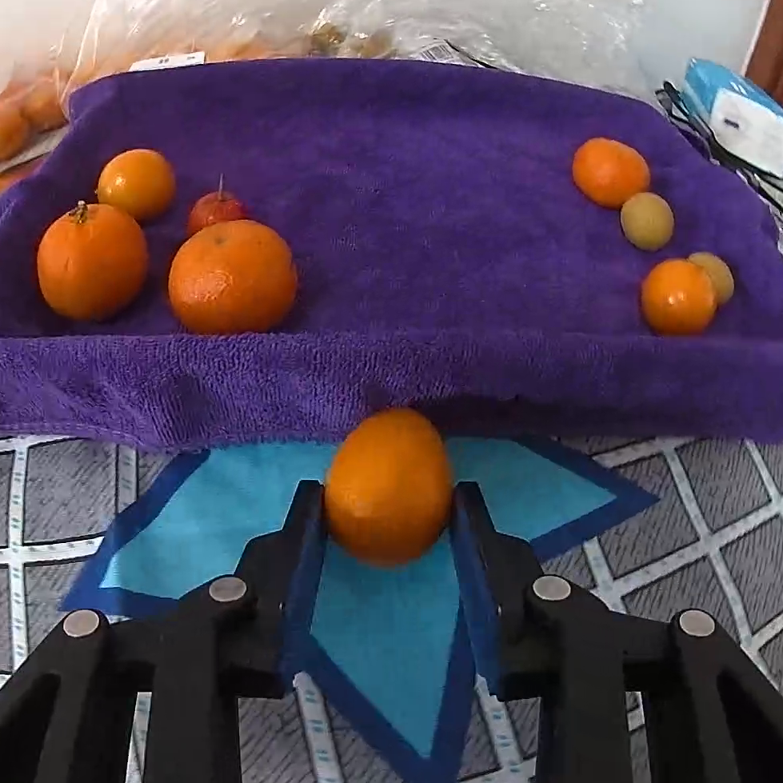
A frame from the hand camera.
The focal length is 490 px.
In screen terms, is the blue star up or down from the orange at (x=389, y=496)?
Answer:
down
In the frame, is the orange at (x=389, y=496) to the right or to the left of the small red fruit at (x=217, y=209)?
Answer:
right
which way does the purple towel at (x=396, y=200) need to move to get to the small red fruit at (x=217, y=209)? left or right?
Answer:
left
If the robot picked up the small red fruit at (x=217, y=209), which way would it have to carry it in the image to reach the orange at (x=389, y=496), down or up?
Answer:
down
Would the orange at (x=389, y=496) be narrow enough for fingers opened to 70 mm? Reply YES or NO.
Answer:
YES
